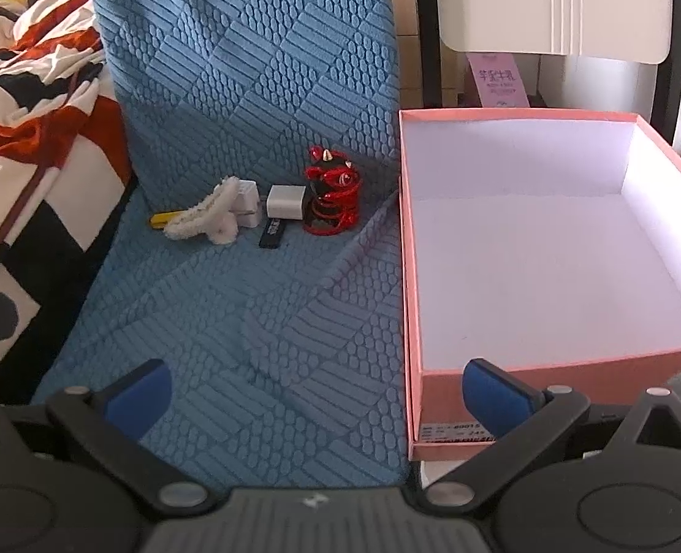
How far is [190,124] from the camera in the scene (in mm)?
529

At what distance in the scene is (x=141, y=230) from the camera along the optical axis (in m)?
0.568

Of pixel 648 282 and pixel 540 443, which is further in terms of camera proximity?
pixel 648 282

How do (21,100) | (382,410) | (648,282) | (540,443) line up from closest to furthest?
(540,443) → (382,410) → (648,282) → (21,100)

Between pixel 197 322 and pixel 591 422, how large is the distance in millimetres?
428

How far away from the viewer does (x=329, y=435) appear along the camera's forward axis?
35.2cm

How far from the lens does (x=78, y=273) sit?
48.3 cm

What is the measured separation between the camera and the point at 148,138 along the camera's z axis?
1.757 feet

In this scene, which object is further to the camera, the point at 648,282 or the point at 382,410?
the point at 648,282

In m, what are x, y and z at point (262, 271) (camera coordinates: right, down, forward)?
(-0.087, -0.005, 0.501)

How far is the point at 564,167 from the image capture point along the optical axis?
0.510 meters

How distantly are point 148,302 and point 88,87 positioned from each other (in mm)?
329

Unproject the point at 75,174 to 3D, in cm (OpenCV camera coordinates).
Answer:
(-32.2, -12.2, 47.7)

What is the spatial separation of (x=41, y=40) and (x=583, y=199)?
1278 millimetres

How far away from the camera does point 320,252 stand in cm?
51.5

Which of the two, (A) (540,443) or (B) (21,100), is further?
(B) (21,100)

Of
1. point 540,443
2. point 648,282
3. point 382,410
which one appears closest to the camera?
point 540,443

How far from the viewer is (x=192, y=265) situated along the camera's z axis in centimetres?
51.6

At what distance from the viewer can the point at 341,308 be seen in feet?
1.482

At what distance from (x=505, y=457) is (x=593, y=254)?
473mm

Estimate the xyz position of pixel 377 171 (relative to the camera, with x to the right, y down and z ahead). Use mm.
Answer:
(46, -129, 548)

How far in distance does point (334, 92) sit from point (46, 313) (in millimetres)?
416

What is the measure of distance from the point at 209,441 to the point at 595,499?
1.161 feet
